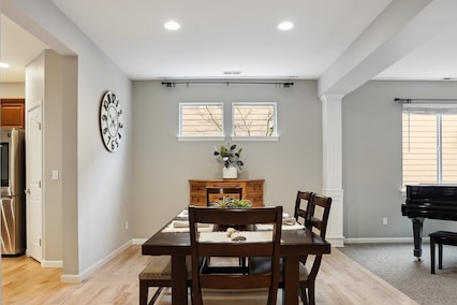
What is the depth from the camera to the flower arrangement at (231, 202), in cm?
289.9
